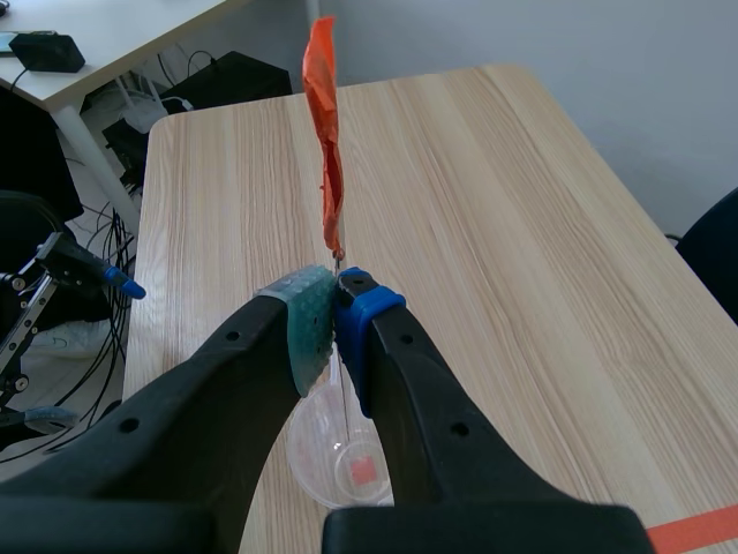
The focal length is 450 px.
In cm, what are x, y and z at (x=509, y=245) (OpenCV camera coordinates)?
(15.1, -3.4, 51.4)

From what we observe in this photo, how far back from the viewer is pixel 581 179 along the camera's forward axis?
571 mm

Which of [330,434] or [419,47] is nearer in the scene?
[330,434]

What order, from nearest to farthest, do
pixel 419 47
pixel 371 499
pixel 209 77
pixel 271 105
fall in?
pixel 371 499, pixel 271 105, pixel 419 47, pixel 209 77

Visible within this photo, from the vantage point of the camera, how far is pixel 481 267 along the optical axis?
0.50 meters

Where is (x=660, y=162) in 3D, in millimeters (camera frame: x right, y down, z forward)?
(587, -233, 922)

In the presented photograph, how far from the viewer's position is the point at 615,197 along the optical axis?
54.9cm

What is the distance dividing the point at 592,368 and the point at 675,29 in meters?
0.68

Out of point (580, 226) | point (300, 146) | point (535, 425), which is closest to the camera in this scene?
point (535, 425)

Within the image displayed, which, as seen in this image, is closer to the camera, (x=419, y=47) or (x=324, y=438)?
(x=324, y=438)

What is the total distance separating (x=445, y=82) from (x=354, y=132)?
183 mm

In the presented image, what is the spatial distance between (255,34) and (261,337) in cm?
146.6

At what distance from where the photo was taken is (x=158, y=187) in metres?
0.59

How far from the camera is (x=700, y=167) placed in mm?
873

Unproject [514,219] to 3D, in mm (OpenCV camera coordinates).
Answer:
(165, -65, 536)

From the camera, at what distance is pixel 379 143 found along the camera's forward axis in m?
0.63

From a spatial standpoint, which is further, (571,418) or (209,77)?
(209,77)

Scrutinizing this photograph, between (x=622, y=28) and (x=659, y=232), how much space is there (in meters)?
0.50

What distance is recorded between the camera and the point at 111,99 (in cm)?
152.2

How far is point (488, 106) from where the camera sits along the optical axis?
0.67m

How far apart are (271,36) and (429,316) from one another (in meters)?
1.18

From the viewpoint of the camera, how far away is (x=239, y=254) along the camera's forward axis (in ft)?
1.72

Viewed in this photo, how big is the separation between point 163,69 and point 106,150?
530 millimetres
